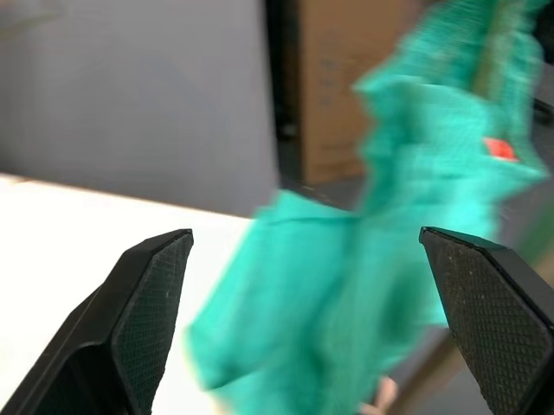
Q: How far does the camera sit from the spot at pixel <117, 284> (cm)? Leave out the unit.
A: 7.0
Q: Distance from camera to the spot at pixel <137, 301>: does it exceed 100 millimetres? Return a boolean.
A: False
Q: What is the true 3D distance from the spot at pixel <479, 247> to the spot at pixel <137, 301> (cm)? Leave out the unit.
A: 7.7
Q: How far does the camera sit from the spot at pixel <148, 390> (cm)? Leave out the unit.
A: 7.1
